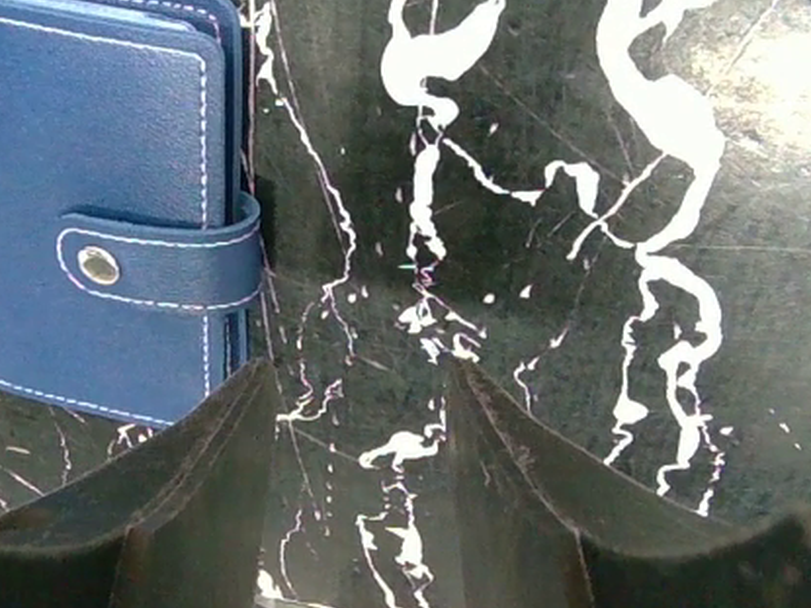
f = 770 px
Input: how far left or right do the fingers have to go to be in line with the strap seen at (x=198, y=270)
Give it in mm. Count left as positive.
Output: 34
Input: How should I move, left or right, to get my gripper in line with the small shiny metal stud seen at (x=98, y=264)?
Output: left
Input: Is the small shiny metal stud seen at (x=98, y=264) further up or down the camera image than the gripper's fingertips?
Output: up
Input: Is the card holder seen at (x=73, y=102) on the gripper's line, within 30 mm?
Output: no
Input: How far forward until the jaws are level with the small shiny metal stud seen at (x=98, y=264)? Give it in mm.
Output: 27
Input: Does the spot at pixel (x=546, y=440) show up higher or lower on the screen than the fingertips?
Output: lower
